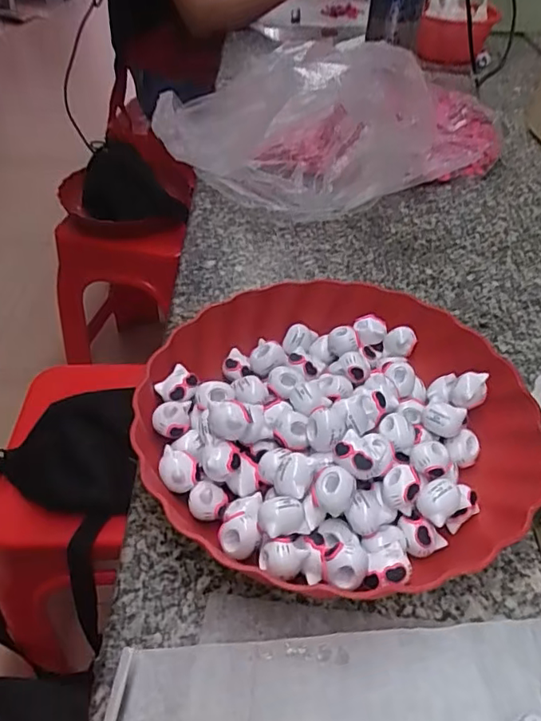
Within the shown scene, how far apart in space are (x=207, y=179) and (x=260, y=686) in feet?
1.920

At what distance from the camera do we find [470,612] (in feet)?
0.975

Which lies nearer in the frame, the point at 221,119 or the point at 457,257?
the point at 457,257

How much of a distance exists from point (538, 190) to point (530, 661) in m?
0.632

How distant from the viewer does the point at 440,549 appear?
1.021ft

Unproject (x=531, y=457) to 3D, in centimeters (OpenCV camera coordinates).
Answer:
(15.7, 5.9, 33.0)

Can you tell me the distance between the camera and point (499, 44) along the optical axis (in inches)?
51.33

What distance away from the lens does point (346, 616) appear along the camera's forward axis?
29.2cm

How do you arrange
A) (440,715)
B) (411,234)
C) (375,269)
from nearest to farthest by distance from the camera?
(440,715), (375,269), (411,234)

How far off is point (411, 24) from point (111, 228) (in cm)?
68.8

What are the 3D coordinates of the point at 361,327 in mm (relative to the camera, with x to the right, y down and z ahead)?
(72, -26, 431)

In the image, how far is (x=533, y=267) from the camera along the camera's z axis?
57.4cm

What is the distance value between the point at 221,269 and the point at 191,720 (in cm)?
38.9

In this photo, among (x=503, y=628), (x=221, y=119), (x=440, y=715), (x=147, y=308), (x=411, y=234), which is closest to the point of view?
(x=440, y=715)

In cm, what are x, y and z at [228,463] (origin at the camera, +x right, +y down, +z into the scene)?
(-2.4, 5.9, 31.5)

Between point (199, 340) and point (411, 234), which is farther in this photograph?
point (411, 234)

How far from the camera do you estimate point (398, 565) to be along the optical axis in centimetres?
28.1

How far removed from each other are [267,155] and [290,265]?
0.216 m

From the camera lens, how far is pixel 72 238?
1.103 meters

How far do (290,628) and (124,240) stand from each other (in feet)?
3.076

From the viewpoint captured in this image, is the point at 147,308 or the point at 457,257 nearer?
the point at 457,257

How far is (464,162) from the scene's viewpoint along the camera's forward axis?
708 millimetres

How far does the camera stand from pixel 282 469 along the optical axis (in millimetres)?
308
